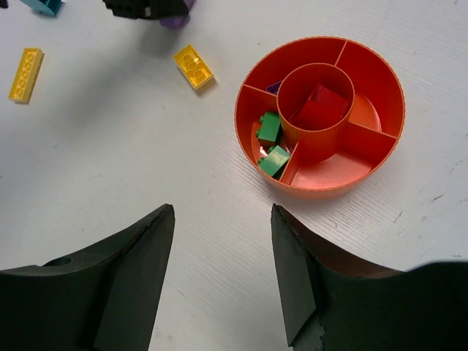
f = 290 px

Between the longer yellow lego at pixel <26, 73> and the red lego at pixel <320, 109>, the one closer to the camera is the red lego.
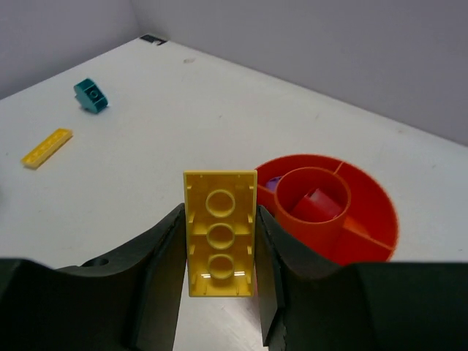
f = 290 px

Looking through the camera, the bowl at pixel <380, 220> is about 0.275m away.
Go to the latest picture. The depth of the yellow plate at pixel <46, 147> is 0.513m.
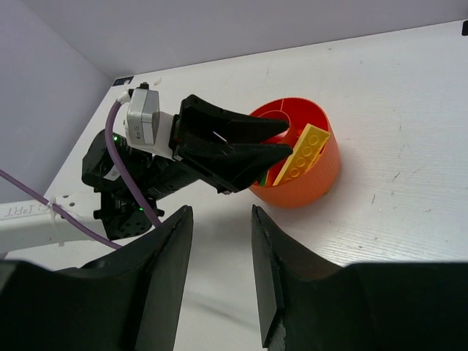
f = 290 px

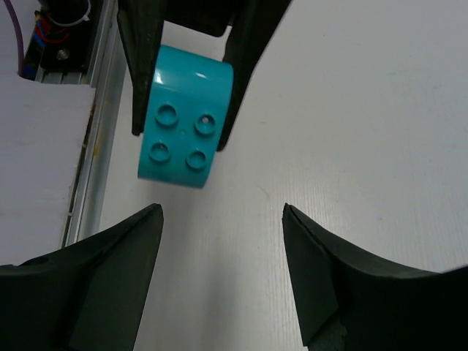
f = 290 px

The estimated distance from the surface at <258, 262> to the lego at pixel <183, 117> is 0.248m.
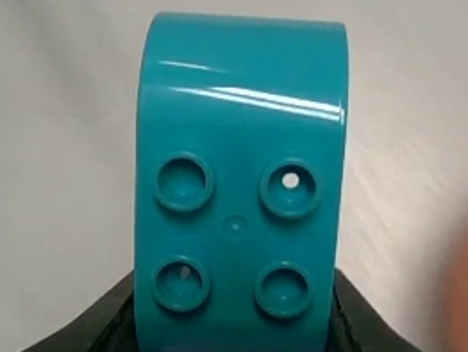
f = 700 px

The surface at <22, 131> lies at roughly 0.372m from the camera.
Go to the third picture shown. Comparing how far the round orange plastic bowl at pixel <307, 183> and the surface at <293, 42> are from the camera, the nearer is the round orange plastic bowl at pixel <307, 183>.
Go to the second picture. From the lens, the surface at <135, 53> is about 0.786m away.
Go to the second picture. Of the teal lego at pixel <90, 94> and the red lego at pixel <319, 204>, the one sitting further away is the teal lego.
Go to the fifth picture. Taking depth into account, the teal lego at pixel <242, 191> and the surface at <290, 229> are 0.010m apart.
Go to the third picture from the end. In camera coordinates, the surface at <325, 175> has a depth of 0.381m.
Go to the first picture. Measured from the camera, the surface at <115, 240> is 0.096m away.
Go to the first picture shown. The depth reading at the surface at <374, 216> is 0.314m.
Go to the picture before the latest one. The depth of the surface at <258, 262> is 0.330m.
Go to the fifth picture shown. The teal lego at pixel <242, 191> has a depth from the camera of 0.112m.
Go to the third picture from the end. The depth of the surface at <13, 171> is 0.846m.
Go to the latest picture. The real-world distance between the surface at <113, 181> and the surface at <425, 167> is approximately 0.159m.
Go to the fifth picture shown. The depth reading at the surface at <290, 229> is 0.112m.
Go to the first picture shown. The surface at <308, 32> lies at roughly 0.378m from the camera.
